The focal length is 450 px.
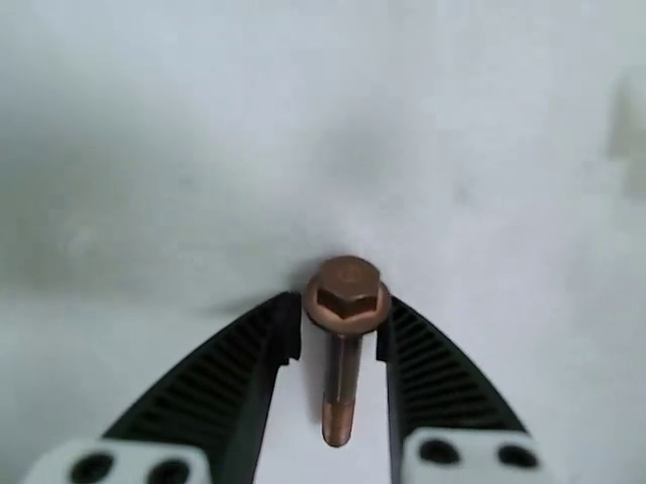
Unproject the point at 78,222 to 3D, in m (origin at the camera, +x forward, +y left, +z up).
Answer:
(0.119, 0.064, 0.005)

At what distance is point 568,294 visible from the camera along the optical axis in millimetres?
146

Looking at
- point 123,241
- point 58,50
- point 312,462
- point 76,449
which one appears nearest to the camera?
point 76,449

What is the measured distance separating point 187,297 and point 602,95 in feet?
0.402

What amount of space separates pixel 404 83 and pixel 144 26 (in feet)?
0.188

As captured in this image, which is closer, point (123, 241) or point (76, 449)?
point (76, 449)

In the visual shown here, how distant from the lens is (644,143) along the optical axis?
0.379 ft

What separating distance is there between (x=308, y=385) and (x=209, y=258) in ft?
0.203

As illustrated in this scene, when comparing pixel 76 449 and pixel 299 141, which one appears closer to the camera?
pixel 76 449

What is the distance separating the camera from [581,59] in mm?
105

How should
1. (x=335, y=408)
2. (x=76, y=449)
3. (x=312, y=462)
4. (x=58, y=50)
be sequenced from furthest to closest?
(x=312, y=462), (x=335, y=408), (x=58, y=50), (x=76, y=449)

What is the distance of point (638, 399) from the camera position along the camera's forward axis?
0.180 m

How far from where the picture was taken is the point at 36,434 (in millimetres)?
165

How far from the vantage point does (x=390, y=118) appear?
0.361 ft

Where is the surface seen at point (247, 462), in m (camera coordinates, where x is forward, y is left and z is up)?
(0.094, 0.016, -0.045)

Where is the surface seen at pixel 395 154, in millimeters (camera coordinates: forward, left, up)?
(115, -18, 22)

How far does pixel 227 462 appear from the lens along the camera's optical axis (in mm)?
80

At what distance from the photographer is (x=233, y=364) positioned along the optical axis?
0.331ft

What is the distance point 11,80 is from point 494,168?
0.378ft

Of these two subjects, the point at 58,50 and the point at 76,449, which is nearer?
the point at 76,449

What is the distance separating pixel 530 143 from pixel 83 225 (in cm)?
11.7

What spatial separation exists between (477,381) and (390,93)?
0.067 meters

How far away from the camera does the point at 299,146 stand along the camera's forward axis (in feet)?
0.368
